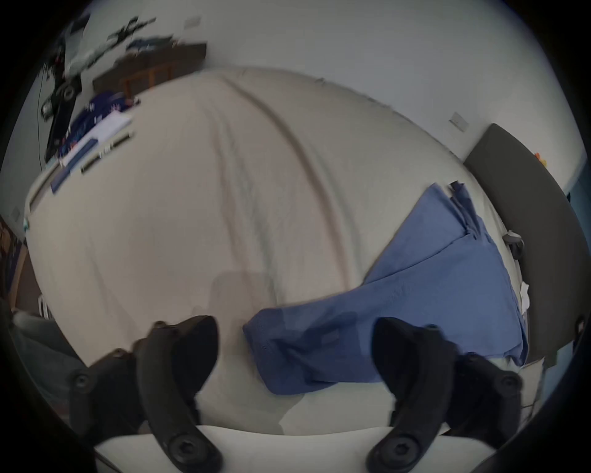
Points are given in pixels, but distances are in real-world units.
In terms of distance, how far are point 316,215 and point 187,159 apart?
183 mm

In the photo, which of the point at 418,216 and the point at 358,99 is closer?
the point at 418,216

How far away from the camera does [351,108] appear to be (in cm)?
50.5

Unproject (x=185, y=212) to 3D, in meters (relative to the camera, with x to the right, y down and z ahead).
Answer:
(-0.110, -0.025, 0.152)

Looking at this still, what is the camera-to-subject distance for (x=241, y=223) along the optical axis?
157 mm

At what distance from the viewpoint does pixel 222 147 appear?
0.701 ft

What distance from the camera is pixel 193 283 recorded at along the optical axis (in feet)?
0.407

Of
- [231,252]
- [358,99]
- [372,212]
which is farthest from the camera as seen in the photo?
[358,99]

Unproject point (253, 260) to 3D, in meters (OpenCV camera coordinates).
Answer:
(-0.035, 0.019, 0.142)

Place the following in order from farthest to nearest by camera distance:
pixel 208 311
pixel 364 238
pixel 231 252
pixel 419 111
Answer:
pixel 419 111, pixel 364 238, pixel 231 252, pixel 208 311

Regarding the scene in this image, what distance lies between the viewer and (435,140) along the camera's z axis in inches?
31.87

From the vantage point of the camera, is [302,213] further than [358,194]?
No

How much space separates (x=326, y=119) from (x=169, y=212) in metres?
0.390

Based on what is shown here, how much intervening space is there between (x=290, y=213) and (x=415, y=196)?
24.1 cm

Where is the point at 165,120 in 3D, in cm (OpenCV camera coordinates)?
(-26.7, -23.9, 23.8)

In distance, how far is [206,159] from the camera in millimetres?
194

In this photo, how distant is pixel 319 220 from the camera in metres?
0.178

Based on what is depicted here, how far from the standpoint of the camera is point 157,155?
184 mm

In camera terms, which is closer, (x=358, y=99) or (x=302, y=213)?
(x=302, y=213)

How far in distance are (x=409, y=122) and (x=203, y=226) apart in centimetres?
123.3

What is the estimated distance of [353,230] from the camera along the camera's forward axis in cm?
18.0

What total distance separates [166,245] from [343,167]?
249mm

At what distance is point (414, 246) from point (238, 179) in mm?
232
